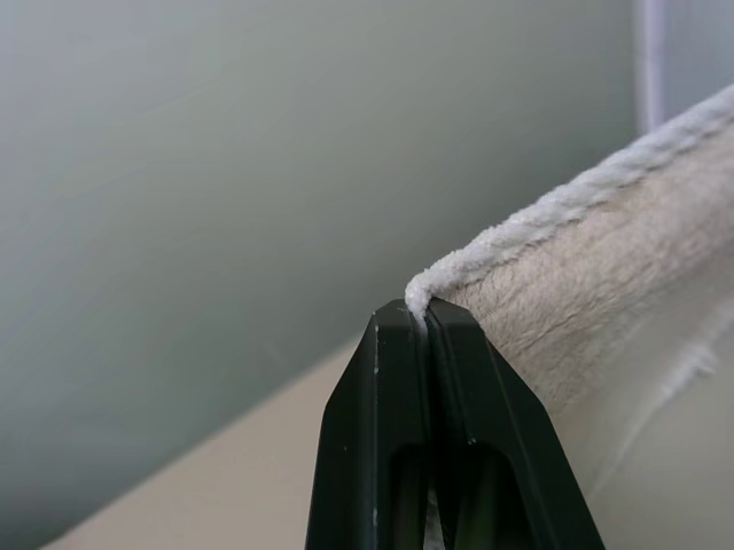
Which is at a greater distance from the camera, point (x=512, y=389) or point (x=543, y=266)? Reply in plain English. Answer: Between point (x=512, y=389) and point (x=543, y=266), the more distant from the lens is point (x=543, y=266).
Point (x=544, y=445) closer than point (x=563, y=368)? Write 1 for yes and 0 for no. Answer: 1
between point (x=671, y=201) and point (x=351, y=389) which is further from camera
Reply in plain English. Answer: Of point (x=671, y=201) and point (x=351, y=389), the one with the larger depth is point (x=671, y=201).
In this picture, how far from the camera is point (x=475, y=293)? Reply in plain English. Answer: The camera sees point (x=475, y=293) at a depth of 4 inches.
